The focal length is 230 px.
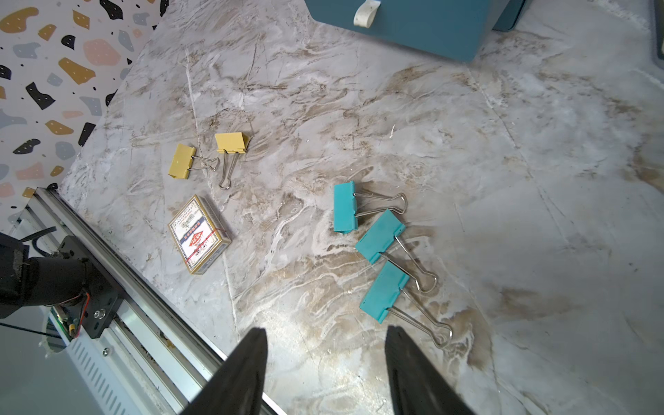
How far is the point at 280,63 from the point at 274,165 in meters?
0.168

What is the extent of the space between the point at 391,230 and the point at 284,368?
0.578ft

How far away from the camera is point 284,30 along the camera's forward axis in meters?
0.390

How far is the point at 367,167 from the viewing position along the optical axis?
0.276m

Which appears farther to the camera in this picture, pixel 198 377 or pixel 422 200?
pixel 198 377

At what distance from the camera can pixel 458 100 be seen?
262 mm

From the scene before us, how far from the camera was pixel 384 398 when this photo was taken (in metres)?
0.210

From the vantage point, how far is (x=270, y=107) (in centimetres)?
35.3

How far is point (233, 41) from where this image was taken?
42.7 cm

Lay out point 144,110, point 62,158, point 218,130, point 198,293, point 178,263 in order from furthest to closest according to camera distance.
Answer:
1. point 62,158
2. point 144,110
3. point 218,130
4. point 178,263
5. point 198,293

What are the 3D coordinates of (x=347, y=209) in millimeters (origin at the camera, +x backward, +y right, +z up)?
(-248, 21, -3)

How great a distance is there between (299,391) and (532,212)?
27.5 centimetres

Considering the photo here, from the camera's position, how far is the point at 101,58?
0.530 m

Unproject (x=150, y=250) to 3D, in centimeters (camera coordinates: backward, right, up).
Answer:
(-35.5, -27.0, -6.3)

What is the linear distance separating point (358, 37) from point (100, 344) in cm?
54.9

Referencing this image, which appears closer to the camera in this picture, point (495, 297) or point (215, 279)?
point (495, 297)

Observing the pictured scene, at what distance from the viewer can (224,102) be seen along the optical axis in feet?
1.279

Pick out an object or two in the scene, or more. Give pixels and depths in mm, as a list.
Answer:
- printed card pack (200, 232): 307 mm
